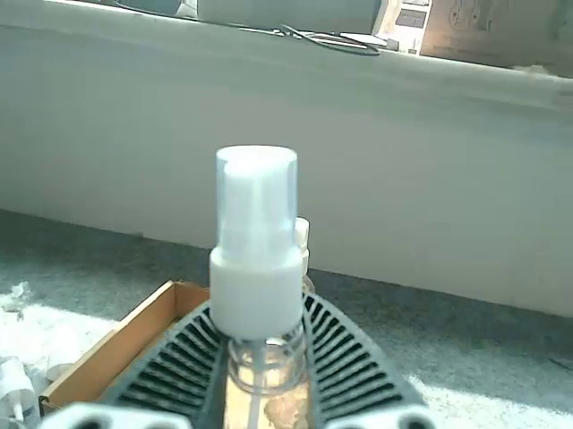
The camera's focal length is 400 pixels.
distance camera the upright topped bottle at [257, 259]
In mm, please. 83 millimeters.
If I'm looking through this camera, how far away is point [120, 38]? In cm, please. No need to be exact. 40 centimeters.
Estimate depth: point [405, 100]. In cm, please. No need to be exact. 42 centimeters.
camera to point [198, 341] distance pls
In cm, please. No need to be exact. 9 centimeters.
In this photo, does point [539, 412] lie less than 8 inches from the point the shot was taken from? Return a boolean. False
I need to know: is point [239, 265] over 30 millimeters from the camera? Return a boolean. True
